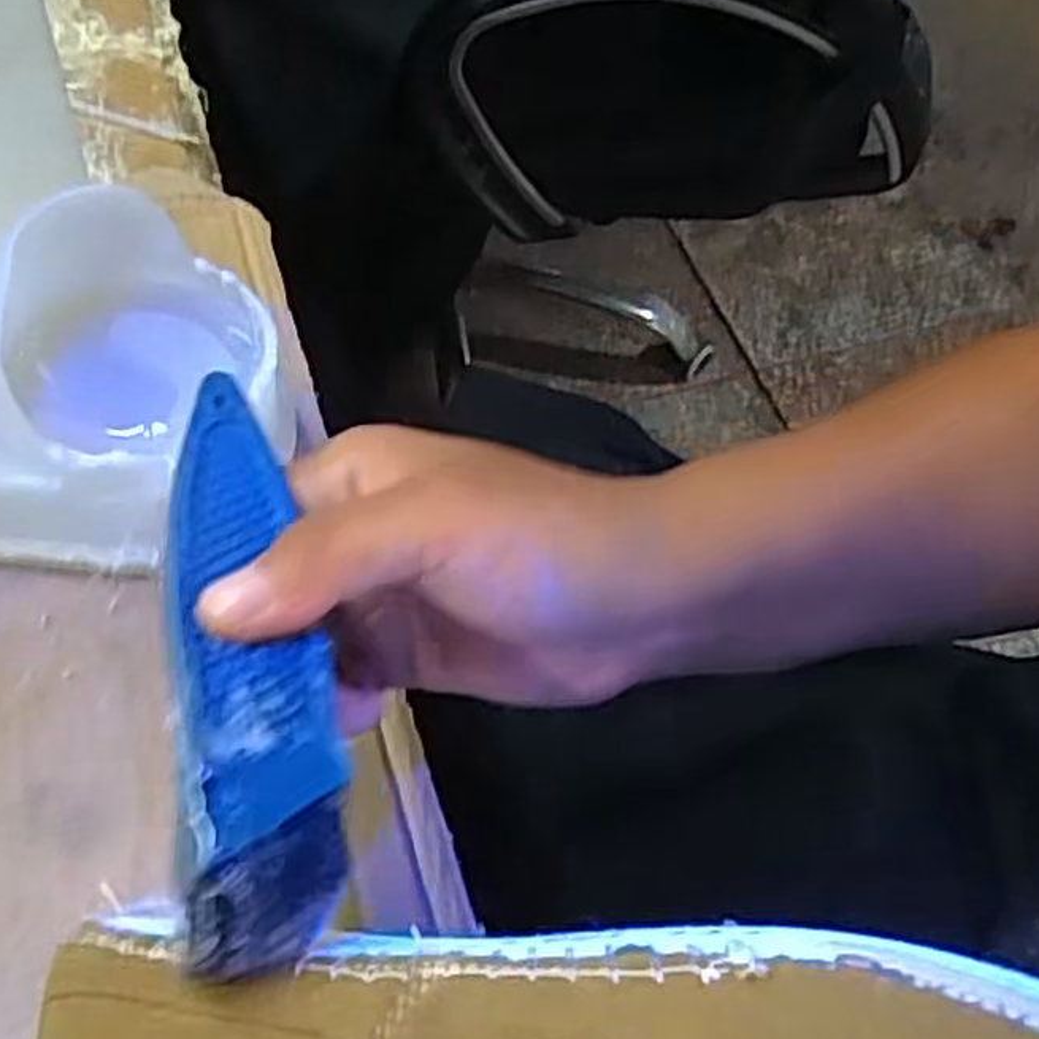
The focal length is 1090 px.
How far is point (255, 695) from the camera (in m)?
0.237
